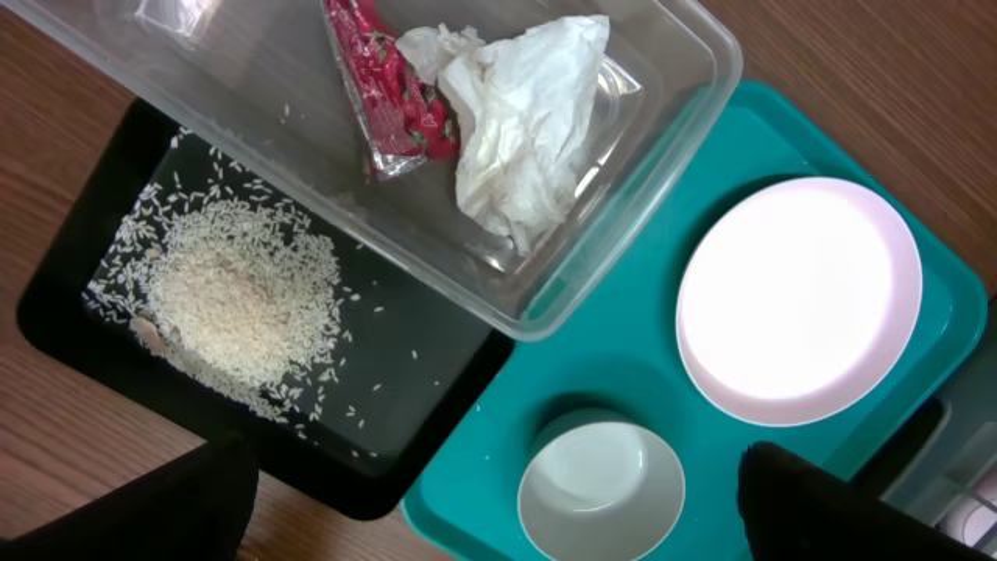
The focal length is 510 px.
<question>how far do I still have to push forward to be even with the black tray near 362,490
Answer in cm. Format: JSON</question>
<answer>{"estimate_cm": 20.5}</answer>
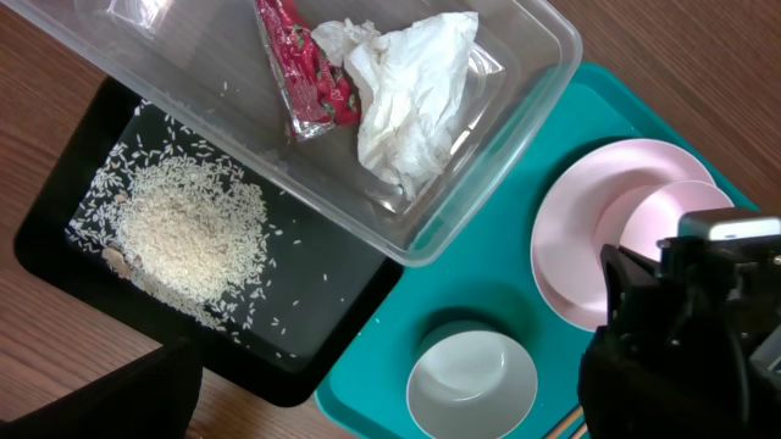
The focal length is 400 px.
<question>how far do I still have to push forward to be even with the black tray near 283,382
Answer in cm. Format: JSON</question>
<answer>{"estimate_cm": 20.5}</answer>
